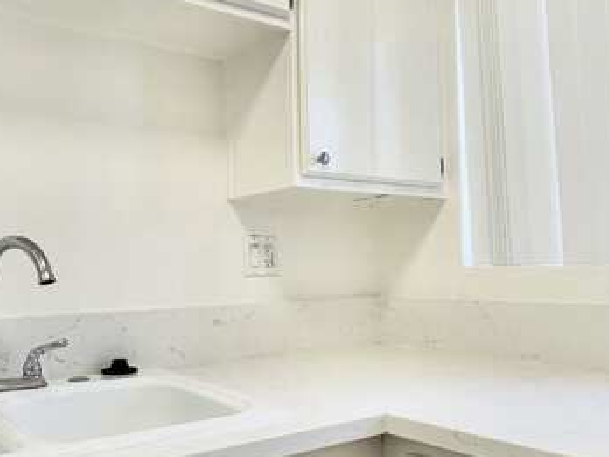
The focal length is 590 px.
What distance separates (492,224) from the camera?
5.37 ft

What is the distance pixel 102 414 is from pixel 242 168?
0.70 m

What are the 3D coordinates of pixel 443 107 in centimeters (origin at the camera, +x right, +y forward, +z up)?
(39, 173, 34)

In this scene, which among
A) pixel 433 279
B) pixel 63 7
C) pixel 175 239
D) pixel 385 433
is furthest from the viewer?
pixel 433 279

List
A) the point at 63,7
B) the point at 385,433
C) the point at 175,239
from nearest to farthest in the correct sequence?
the point at 385,433 → the point at 63,7 → the point at 175,239

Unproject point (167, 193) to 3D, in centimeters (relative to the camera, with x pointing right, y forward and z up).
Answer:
(-35, 149, 9)

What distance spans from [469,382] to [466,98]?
32.4 inches

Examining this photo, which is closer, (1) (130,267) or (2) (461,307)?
(1) (130,267)

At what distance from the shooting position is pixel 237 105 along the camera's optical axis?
1.56m

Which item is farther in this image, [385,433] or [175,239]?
[175,239]

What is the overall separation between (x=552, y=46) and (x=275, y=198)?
2.54 feet

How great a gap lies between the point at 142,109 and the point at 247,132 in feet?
0.89

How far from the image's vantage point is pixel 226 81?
1.60 m

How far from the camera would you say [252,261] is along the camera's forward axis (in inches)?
64.0

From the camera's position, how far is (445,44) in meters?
1.74

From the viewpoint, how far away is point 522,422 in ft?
3.08

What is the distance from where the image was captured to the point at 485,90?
166cm

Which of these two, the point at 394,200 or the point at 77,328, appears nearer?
the point at 77,328

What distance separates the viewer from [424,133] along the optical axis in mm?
1638

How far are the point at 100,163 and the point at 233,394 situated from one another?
2.14 ft

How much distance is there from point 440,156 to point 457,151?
0.06 metres

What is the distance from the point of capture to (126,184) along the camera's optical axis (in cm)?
142

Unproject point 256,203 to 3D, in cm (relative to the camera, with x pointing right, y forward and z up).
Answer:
(-14, 163, 7)
